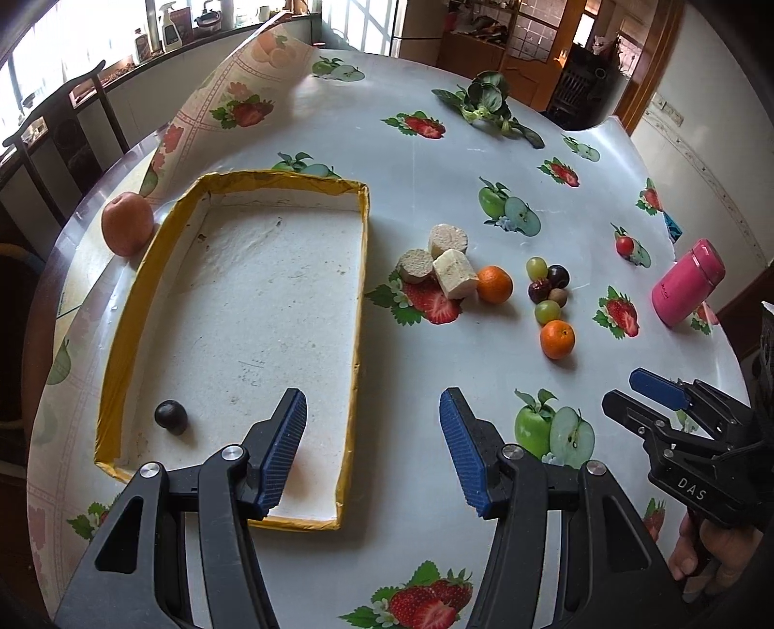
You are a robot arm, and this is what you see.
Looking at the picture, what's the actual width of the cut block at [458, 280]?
Around 1.3 in across.
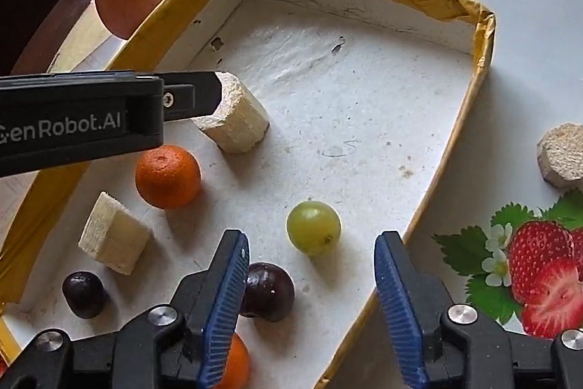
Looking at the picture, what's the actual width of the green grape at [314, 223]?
Around 1.0 in across.
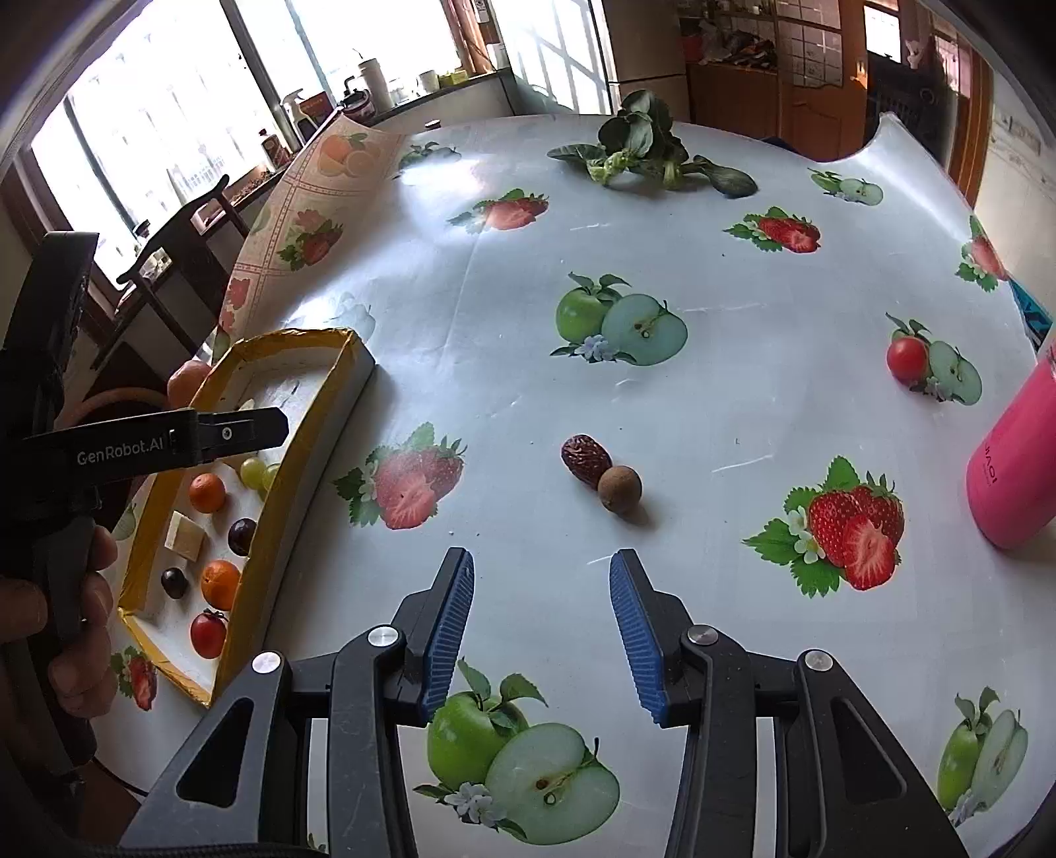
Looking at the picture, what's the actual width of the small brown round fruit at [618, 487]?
Around 0.8 in across.
